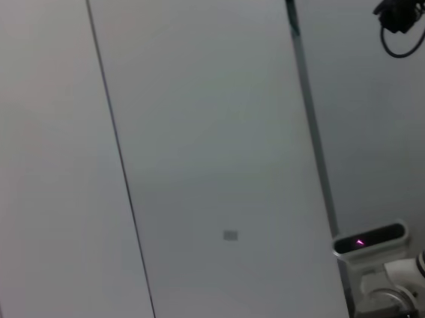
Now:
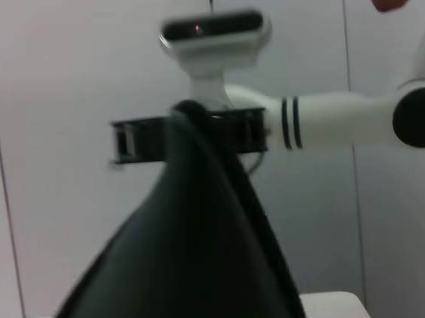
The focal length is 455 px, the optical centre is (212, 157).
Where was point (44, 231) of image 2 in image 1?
[179, 303]
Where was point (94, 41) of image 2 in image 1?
[205, 142]
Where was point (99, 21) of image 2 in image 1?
[207, 125]
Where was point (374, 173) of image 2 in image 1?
out of view
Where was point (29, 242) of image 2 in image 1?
[168, 312]
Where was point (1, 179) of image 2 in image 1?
[142, 262]
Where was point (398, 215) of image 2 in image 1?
out of view
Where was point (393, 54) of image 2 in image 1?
out of view
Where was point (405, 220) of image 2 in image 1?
out of view
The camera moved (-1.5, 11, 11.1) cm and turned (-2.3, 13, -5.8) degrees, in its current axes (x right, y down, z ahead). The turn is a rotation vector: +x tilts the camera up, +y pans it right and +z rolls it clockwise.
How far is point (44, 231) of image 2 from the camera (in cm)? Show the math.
Same point in image 1: (179, 303)
Lens distortion: small
Corrected for the turn = (179, 303) rotated by (2.3, -13, 5.8) degrees = (58, 280)
Shift in y = 280 - 231 = 49 px
Pixels from centre = 280 - 157 = 123 px
Depth = (focal length × move down - pixels from centre × move ahead) / shift = (455 × 11 - 123 × 11.1) / 49 = (5005 - 1365.3) / 49 = 3639.7 / 49 = 74.3 cm
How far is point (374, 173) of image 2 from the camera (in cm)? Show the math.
Same point in image 1: out of view, so can't triangulate
Depth by eye ≈ 109.3 cm
